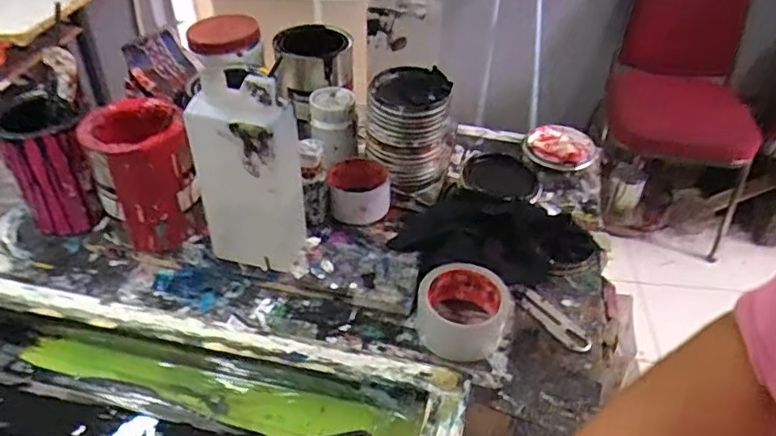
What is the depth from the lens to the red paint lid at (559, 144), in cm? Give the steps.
Edges: (526, 136), (595, 158)
True span parallel to the image plane ≈ 11.0 cm
Apparent span = sqrt((595 - 526)^2 + (158 - 136)^2) = 72 px
Focal length ≈ 590 px
Distance = focal length * true span / apparent span = 590 * 11.0 / 72 = 90.1 cm
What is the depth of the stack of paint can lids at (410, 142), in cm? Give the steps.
Edges: (410, 66), (410, 197)
True span parallel to the image plane ≈ 17.4 cm
Apparent span = 197 - 66 = 131 px
Distance = focal length * true span / apparent span = 590 * 17.4 / 131 = 78.4 cm
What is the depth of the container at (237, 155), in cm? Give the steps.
Edges: (232, 65), (265, 269)
True span parallel to the image plane ≈ 22.1 cm
Apparent span = sqrt((265 - 232)^2 + (269 - 65)^2) = 207 px
Distance = focal length * true span / apparent span = 590 * 22.1 / 207 = 63.0 cm
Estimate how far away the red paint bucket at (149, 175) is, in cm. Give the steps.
Edges: (121, 100), (173, 251)
True span parallel to the image plane ≈ 18.4 cm
Apparent span = sqrt((173 - 121)^2 + (251 - 100)^2) = 160 px
Distance = focal length * true span / apparent span = 590 * 18.4 / 160 = 67.8 cm
